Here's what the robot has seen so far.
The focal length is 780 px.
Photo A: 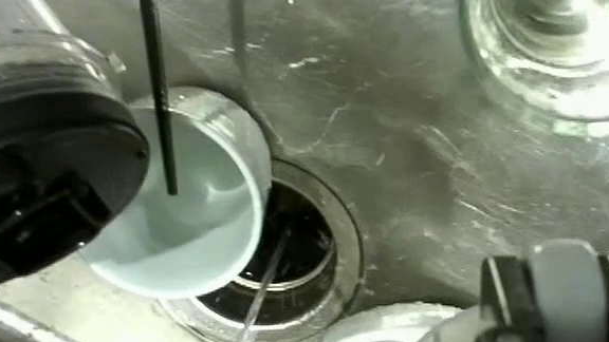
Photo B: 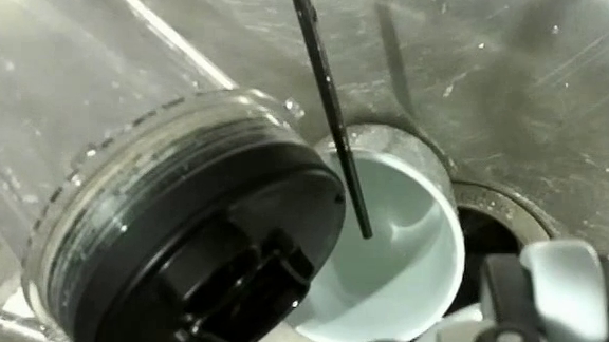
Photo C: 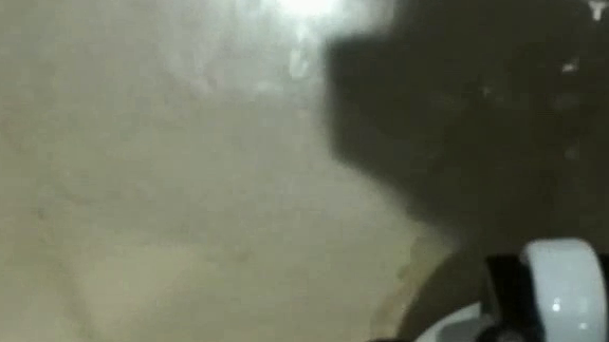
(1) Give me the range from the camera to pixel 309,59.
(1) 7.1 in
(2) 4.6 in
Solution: 1
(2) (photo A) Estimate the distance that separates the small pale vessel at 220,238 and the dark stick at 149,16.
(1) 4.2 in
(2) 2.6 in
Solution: 1
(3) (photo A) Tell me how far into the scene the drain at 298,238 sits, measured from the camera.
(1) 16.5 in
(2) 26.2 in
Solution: 1
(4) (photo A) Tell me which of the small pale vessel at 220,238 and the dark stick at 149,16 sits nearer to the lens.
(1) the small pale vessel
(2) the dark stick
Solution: 2
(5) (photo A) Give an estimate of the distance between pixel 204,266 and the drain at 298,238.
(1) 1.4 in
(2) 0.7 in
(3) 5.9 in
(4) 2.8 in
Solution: 4
